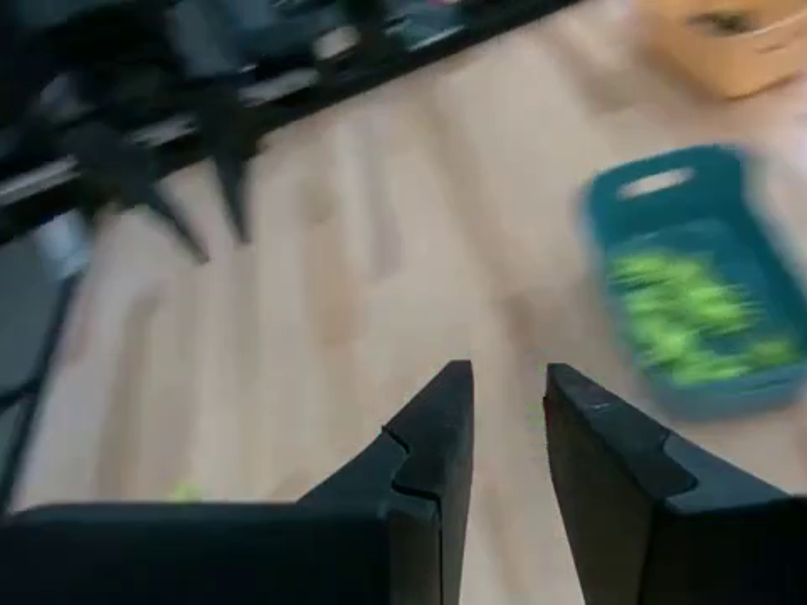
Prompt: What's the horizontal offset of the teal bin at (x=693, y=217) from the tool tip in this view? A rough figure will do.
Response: Right by 13 cm

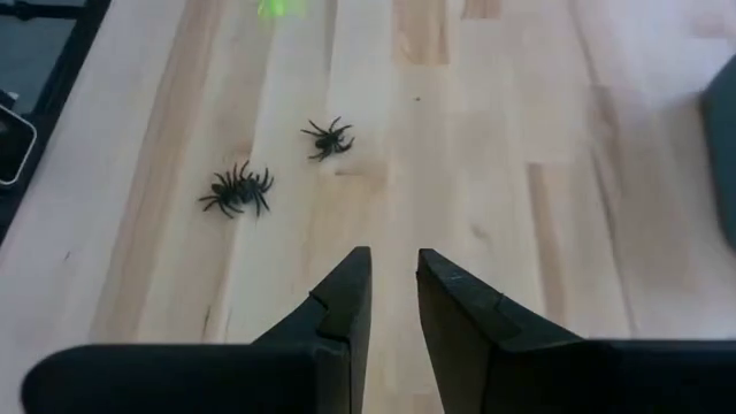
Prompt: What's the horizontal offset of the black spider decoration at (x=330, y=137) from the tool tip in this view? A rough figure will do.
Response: Left by 3 cm

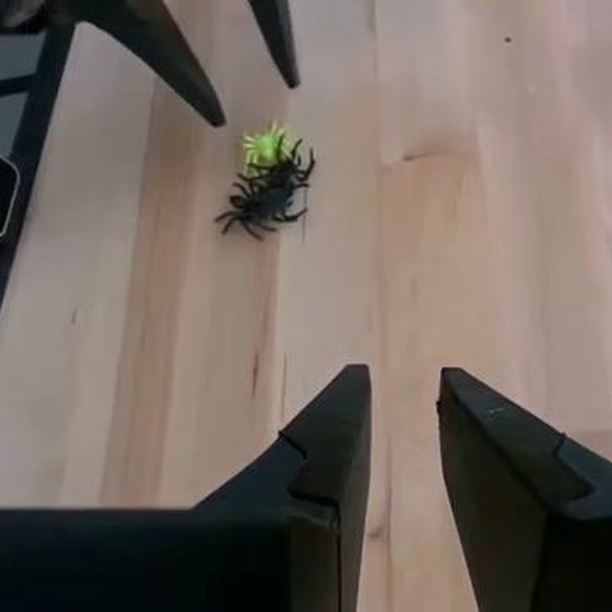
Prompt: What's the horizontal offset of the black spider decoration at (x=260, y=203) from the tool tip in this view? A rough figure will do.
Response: Left by 6 cm

